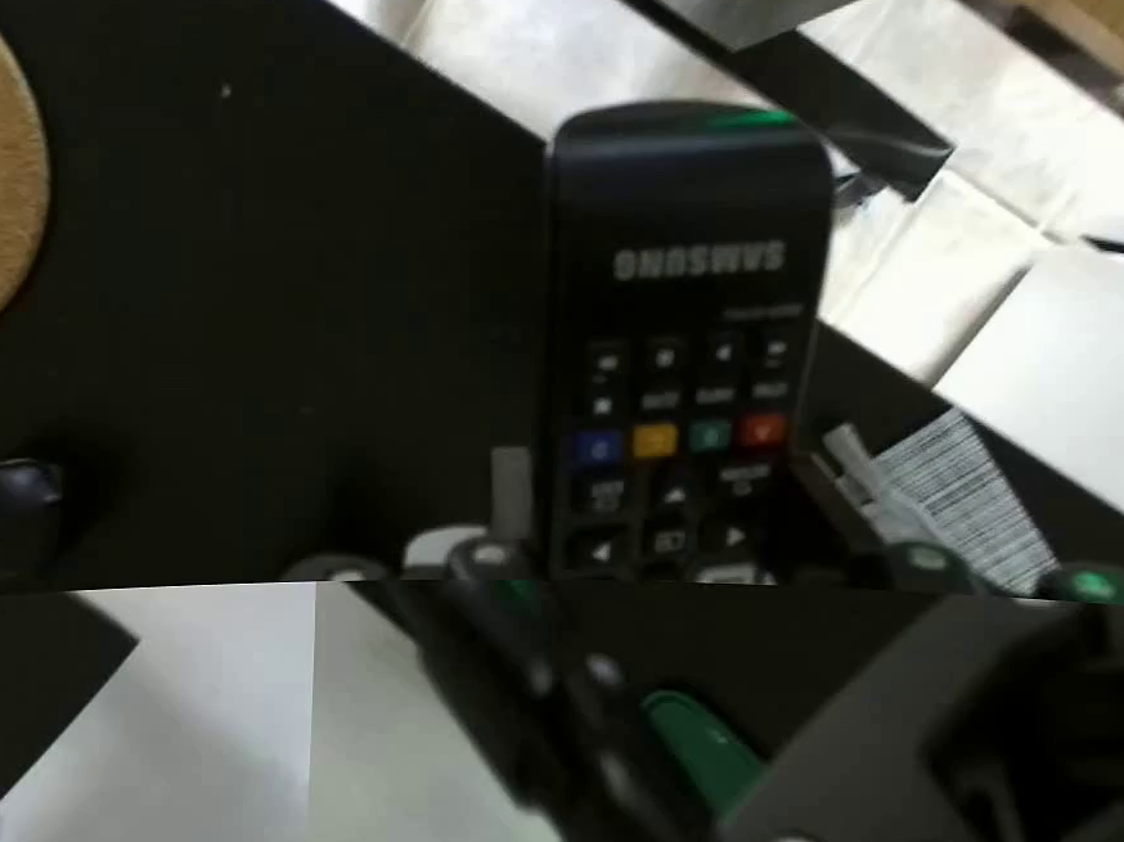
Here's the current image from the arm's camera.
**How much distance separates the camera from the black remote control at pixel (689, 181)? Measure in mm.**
131 mm

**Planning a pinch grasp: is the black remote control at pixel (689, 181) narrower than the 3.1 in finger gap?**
yes

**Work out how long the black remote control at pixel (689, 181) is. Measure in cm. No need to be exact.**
8 cm

